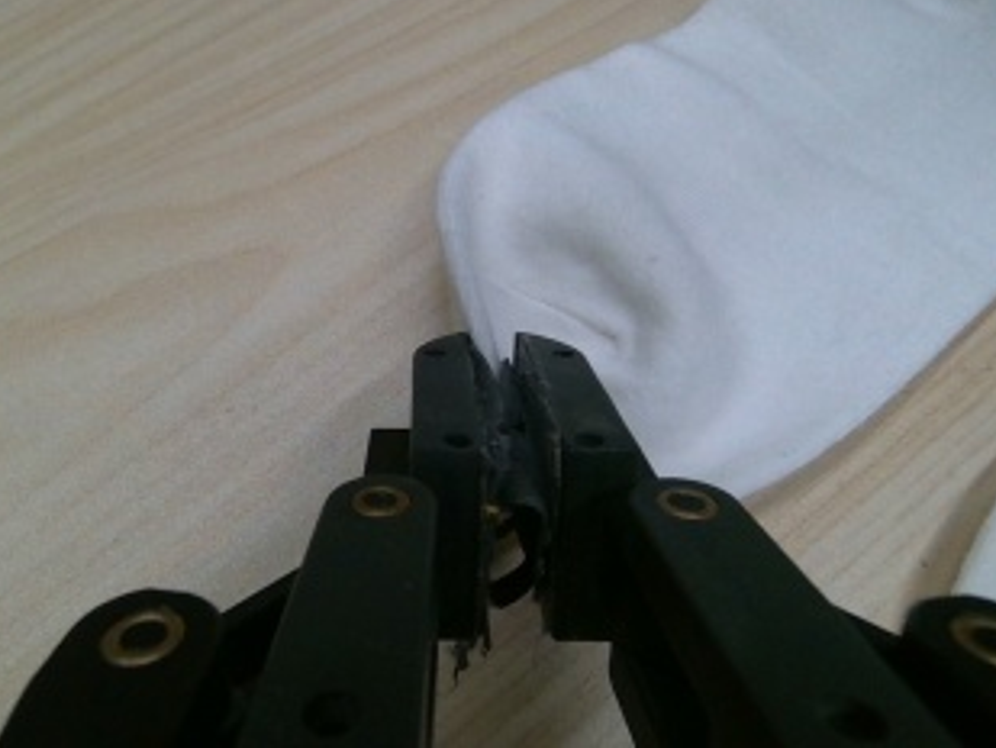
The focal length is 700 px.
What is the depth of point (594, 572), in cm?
7.6
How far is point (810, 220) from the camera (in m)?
0.12
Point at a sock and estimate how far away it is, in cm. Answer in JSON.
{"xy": [749, 207], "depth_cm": 11.7}
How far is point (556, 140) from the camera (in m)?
0.12
